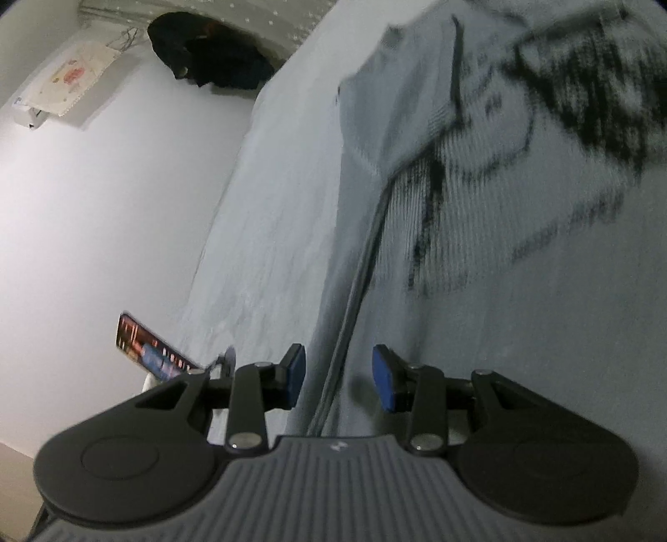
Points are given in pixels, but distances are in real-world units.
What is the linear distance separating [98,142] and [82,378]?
54.31 inches

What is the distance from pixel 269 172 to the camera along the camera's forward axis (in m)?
0.608

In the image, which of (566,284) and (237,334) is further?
(237,334)

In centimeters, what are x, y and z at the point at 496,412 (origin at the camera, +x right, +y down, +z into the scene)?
(3.7, 3.2, 6.0)

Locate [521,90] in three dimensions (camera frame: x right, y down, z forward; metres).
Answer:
(0.103, -0.103, 0.126)

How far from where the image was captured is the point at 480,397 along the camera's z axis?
7.0cm

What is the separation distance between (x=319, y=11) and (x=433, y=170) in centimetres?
242.0

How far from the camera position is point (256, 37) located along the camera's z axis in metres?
1.857

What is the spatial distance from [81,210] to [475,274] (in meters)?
1.898

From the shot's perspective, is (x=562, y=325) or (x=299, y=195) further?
(x=299, y=195)

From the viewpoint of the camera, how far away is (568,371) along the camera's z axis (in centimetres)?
8.2

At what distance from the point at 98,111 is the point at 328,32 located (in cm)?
168.7

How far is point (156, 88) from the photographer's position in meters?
1.623

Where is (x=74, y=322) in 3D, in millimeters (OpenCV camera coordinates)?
(-1347, 244, 1158)

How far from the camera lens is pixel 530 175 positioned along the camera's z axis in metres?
0.116

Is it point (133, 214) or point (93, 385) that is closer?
point (93, 385)

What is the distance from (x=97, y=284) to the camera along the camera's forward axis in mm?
1267

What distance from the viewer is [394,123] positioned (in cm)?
22.7

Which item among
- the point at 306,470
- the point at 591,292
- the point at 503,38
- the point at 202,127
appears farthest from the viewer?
the point at 202,127

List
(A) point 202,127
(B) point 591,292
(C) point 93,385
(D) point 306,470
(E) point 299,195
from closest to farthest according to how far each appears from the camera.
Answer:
1. (D) point 306,470
2. (B) point 591,292
3. (E) point 299,195
4. (C) point 93,385
5. (A) point 202,127

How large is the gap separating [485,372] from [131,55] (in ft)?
9.041

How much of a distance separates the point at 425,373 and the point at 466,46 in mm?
236

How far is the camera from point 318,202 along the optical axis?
0.327 metres
